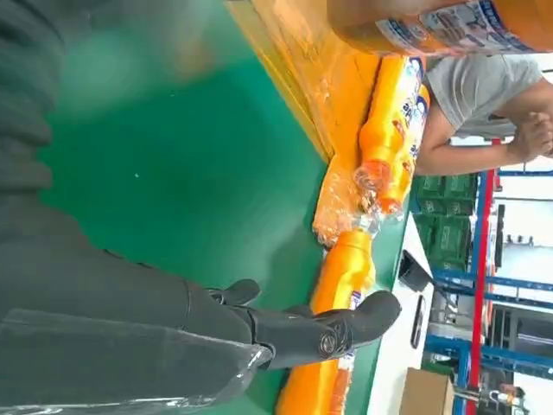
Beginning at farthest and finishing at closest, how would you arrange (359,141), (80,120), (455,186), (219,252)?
(455,186) > (359,141) > (219,252) > (80,120)

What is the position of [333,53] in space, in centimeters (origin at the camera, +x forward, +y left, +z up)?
(52.1, -8.2, 21.8)

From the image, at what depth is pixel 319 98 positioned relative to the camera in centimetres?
49.7

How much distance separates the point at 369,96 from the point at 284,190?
11.50 inches

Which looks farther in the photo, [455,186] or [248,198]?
[455,186]

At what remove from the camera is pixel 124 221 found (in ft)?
0.903

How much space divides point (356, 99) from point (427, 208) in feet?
8.130

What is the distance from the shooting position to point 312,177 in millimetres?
510

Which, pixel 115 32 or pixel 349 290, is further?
pixel 349 290

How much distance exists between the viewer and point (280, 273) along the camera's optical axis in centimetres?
45.8

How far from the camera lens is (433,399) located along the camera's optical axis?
39.79 inches

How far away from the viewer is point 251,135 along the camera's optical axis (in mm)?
395

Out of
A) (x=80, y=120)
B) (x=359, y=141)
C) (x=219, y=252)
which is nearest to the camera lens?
(x=80, y=120)

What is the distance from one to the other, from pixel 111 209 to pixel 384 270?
646 mm

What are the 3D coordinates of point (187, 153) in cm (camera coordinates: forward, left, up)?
(32.1, 7.4, 4.5)

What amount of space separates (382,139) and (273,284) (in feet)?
0.930

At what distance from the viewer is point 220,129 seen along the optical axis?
1.159 feet

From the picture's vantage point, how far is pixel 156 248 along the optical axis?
0.301m

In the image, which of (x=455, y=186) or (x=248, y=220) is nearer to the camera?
(x=248, y=220)

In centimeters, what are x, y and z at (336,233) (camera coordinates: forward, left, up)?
(54.9, -9.0, -3.8)

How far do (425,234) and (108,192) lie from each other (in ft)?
8.977

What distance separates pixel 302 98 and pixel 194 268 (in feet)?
0.832

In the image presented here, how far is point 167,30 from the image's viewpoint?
29.3 cm
